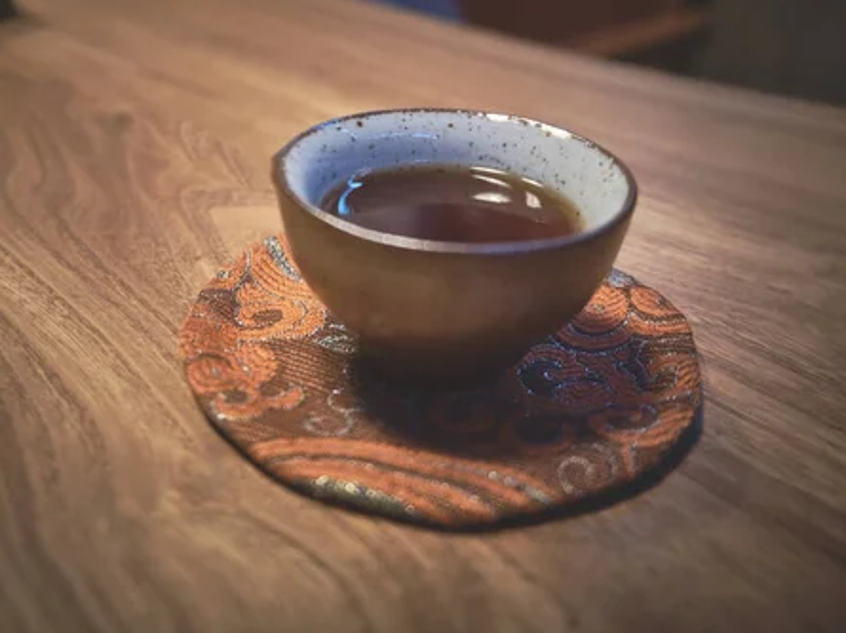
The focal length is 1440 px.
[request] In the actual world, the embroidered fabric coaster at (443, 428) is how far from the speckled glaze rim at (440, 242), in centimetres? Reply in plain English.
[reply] That's roughly 3.6 centimeters.
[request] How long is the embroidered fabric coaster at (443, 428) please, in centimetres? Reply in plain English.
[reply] About 10.1 centimeters.
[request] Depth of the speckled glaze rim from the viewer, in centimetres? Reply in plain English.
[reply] Looks like 27.7 centimeters.
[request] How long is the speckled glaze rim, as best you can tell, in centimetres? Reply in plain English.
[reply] It measures roughly 6.6 centimeters.
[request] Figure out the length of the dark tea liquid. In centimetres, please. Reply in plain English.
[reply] That's around 5.4 centimeters.
